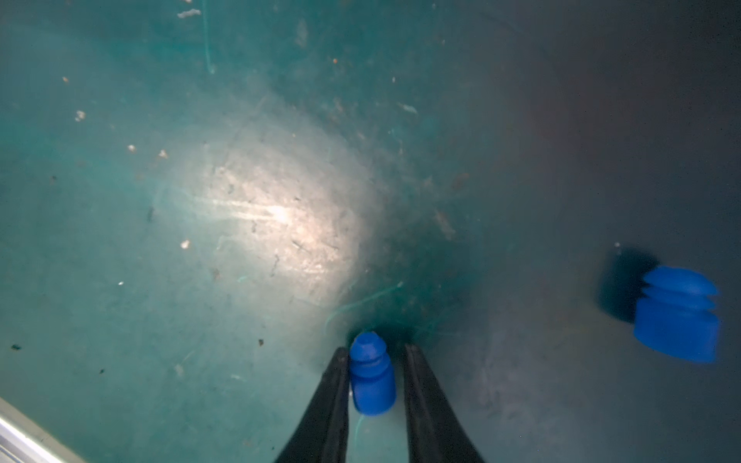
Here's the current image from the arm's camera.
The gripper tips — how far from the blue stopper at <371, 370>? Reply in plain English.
It measures 0.011 meters.
